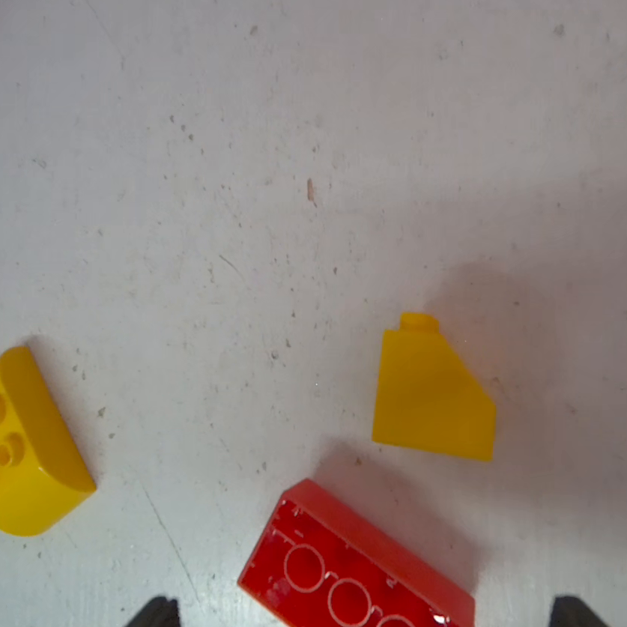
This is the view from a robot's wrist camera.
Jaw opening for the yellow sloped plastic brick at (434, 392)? 2.9 cm.
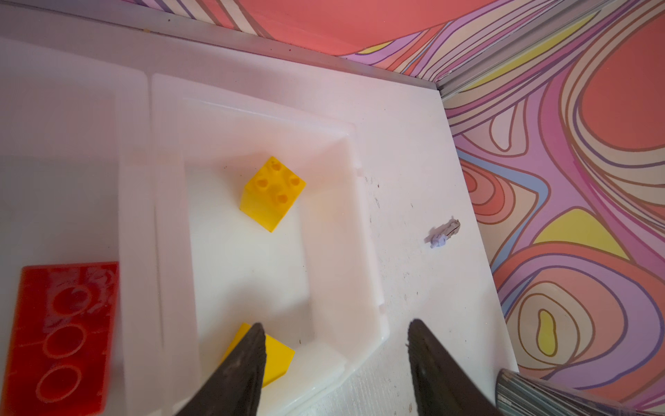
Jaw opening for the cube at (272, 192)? 3.3 cm.
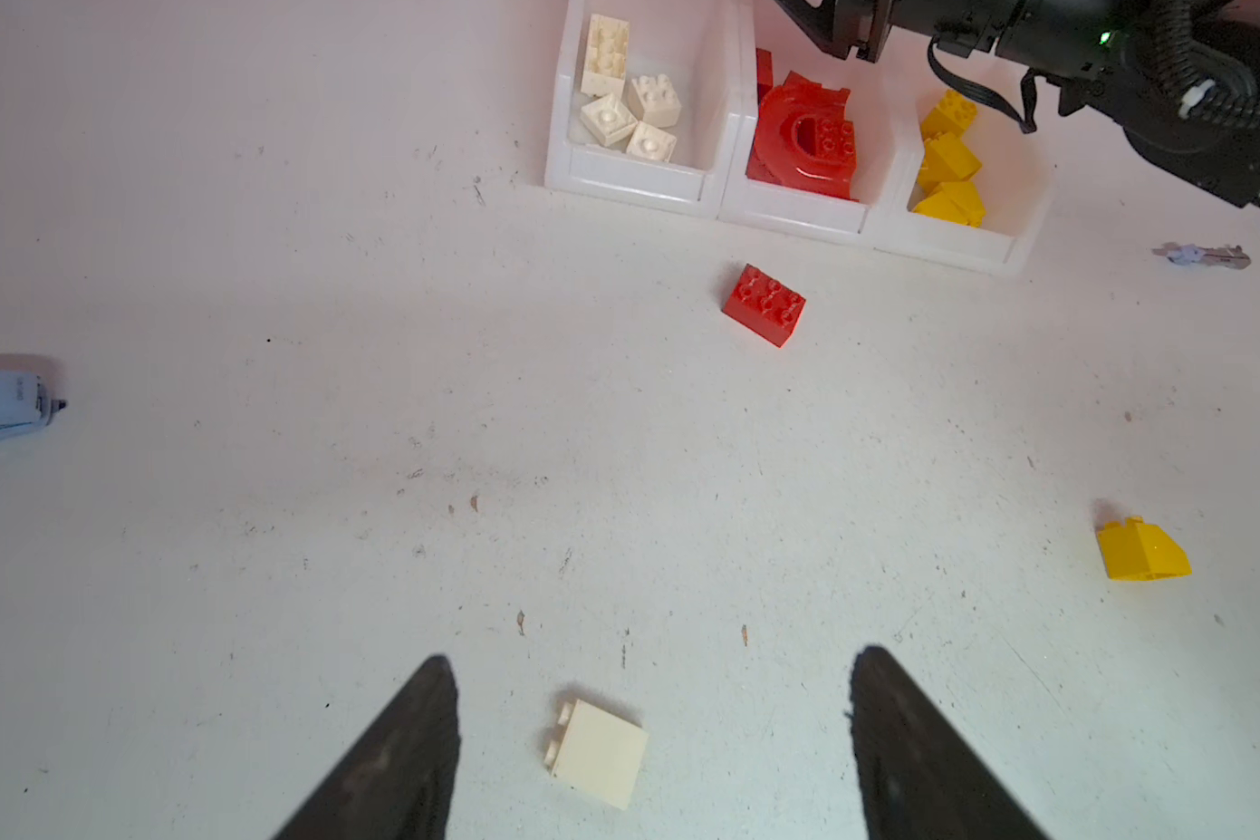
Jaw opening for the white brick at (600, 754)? 4.5 cm.
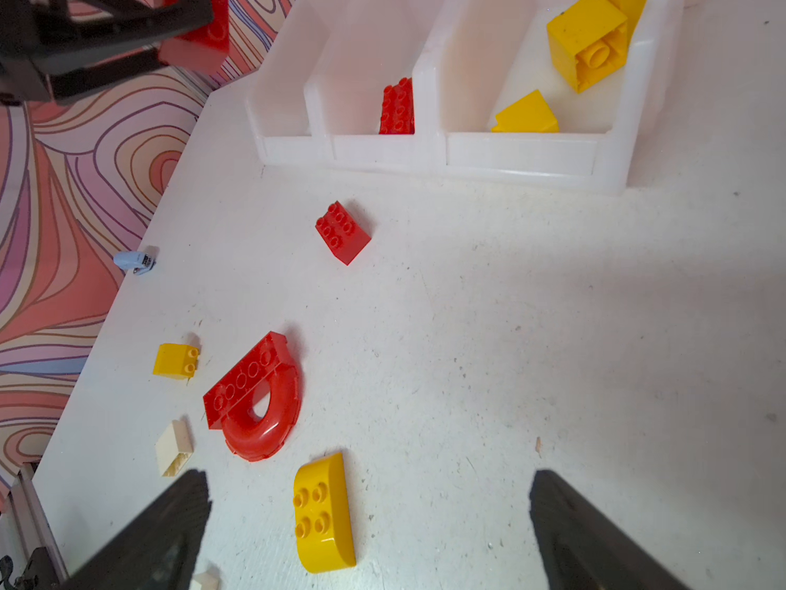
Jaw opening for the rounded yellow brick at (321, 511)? 3.7 cm.
